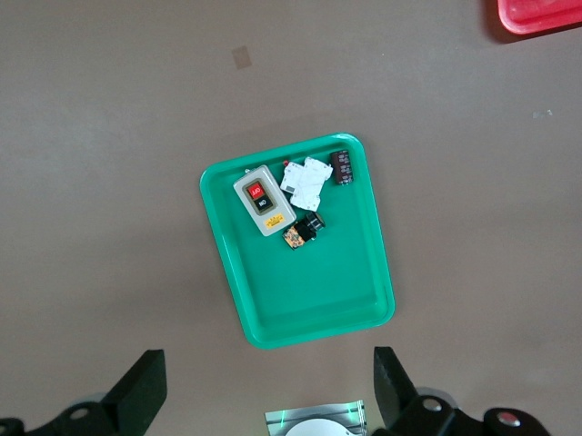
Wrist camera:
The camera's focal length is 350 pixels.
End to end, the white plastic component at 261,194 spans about 10.0 centimeters.
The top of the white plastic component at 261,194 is 5.4 centimeters above the table.
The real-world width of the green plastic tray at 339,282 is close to 26.2 centimeters.
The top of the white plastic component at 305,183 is 3.7 centimeters above the table.
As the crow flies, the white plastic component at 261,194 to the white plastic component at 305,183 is 7.0 centimeters.
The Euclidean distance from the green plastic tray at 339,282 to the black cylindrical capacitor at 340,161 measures 21.3 centimeters.
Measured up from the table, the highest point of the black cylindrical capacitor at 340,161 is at 2.9 centimeters.
